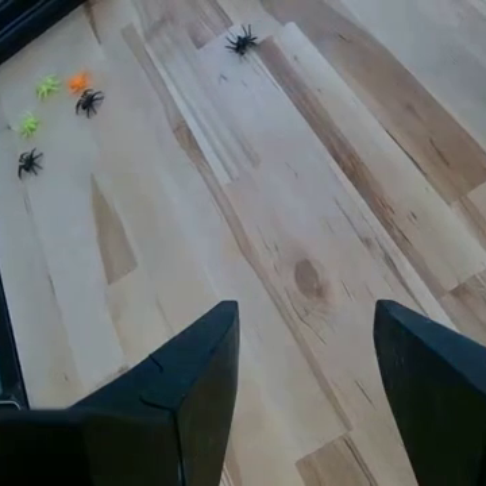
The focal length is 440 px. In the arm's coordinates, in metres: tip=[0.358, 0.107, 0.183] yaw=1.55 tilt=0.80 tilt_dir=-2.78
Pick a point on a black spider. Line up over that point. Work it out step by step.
Black spider: pixel (243, 41)
Spot straight below the gripper: (398, 375)
Error right in the image ≈ -0.109 m
Error up in the image ≈ 0.308 m
Image right, in the arm's axes = (cos(yaw), sin(yaw)) = (cos(1.55), sin(1.55)) = (0.021, 1.000)
Image up, in the arm's axes = (-sin(yaw), cos(yaw)) = (-1.000, 0.021)
Move = error right * image right + error up * image up = -0.109 * (0.021, 1.000) + 0.308 * (-1.000, 0.021) = (-0.310, -0.103) m
Goal = tip + move = (0.358, 0.107) + (-0.310, -0.103) = (0.048, 0.004) m
Distance to move = sqrt((-0.310)^2 + (-0.103)^2) = 0.327 m
Already lined up (within 0.02 m)? 0.327 >= 0.02, so no
